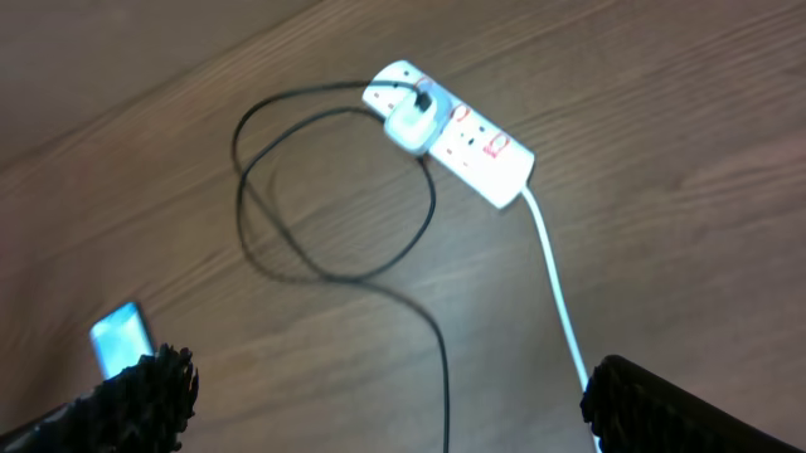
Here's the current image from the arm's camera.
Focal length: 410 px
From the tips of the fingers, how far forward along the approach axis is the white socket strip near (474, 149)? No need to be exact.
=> 36 cm.
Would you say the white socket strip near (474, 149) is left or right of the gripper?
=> Right, judging by the image.
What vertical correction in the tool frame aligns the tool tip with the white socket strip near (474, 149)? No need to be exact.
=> Go 4 cm down.
